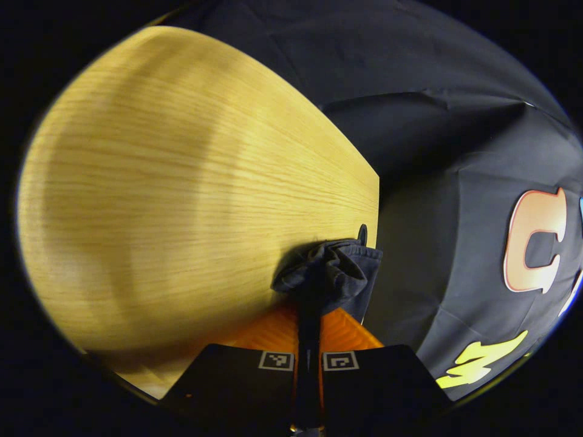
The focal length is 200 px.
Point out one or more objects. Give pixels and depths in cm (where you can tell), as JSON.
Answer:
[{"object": "dark jeans", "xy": [330, 273]}, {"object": "black cloth wall", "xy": [442, 158], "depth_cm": 29.3}, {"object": "wooden table", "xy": [169, 200]}]

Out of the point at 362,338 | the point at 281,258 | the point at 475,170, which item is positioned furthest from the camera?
the point at 475,170

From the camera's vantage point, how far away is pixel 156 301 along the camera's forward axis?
2.36 inches

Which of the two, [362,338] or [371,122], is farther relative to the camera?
[371,122]

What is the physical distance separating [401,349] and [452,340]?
0.46m

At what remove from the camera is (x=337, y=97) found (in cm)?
37.6

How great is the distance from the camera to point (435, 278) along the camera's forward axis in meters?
0.30

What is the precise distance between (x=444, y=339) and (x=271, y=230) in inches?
19.75

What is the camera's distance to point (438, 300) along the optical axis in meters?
0.29

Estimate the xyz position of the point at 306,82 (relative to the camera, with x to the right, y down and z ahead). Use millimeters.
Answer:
(22, -358, 345)

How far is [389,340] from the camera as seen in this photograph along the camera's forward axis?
349 millimetres

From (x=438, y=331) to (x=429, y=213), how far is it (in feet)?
1.04

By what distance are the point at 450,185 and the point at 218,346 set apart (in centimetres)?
43.3

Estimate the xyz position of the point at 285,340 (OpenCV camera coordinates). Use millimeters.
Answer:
(-5, 67, 78)

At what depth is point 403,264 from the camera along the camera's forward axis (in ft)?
1.14

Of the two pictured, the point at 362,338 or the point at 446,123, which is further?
the point at 446,123

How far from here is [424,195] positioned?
323 millimetres

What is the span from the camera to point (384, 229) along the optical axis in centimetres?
38.0
